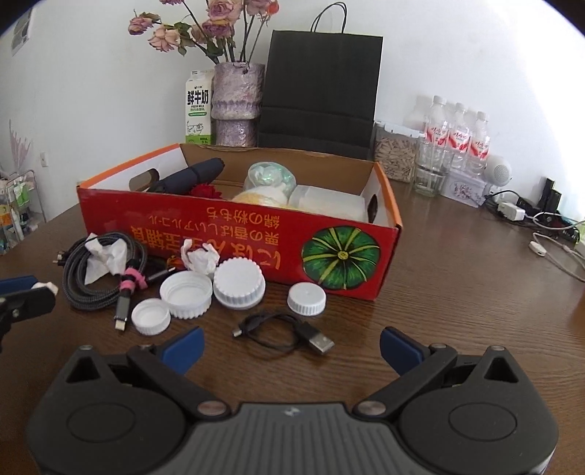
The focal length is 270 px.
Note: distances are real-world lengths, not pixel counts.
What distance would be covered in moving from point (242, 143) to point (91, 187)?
0.447 metres

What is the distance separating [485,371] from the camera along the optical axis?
0.209 feet

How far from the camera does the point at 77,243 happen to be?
0.237 meters

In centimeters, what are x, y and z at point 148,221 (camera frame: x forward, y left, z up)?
(22.3, 13.2, 3.8)

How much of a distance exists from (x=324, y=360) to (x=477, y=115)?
0.698 meters

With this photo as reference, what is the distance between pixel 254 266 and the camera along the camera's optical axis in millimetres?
212

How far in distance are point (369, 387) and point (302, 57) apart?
0.622m

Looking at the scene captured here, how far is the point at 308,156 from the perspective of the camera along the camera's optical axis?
0.382 meters

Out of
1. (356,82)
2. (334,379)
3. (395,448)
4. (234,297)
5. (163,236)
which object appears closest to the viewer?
(395,448)

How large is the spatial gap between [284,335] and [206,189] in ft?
0.703

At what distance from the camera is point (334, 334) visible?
0.633 feet

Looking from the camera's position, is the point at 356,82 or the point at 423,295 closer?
the point at 423,295

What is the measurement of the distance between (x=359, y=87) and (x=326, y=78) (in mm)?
74

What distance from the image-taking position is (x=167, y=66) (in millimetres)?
619

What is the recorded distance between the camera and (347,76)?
1.531 feet

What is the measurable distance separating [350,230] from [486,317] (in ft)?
0.562

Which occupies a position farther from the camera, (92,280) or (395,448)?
(92,280)

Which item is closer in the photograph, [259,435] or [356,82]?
[259,435]

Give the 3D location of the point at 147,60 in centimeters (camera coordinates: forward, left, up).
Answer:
(61.3, 47.8, 67.4)

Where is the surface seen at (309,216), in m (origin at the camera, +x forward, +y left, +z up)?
(0.190, -0.012, 0.033)

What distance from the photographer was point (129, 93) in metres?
0.690

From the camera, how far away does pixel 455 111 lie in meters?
0.498

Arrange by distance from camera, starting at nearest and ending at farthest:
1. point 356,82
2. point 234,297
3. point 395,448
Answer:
point 395,448, point 234,297, point 356,82
